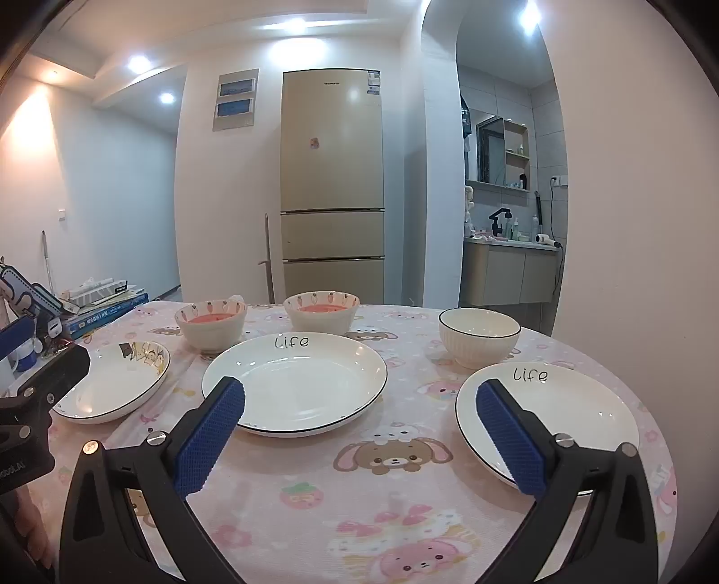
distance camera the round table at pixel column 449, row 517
around 14.1 cm
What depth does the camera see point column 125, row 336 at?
around 39.6 cm
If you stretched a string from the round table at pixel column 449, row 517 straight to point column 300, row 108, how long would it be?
around 152.6 cm
